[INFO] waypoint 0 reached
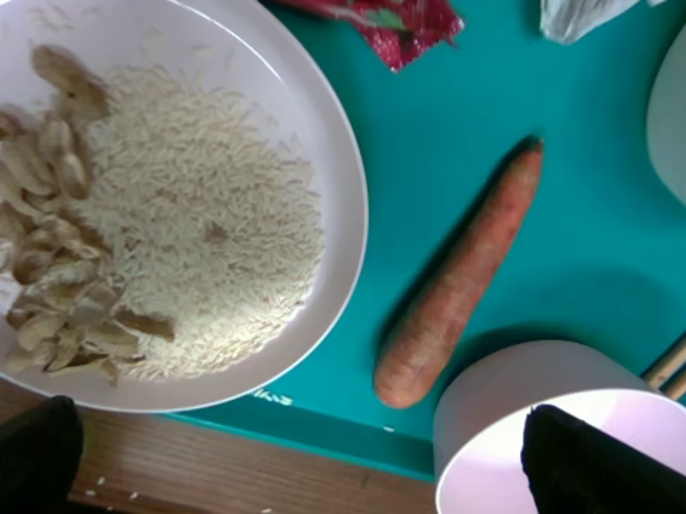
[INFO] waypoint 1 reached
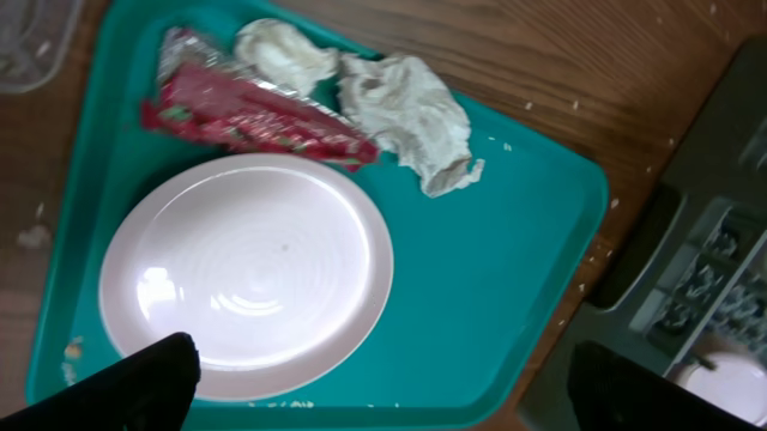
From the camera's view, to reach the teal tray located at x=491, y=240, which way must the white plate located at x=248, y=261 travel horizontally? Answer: right
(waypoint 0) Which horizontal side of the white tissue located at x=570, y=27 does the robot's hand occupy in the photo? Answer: left
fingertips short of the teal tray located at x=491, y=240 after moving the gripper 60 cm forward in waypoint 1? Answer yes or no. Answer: No.
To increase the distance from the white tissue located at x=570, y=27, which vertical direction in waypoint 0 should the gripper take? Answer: down
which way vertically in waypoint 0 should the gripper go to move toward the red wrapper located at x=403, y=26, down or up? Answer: up
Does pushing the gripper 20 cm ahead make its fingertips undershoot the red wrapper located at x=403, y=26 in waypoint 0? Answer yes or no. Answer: No.
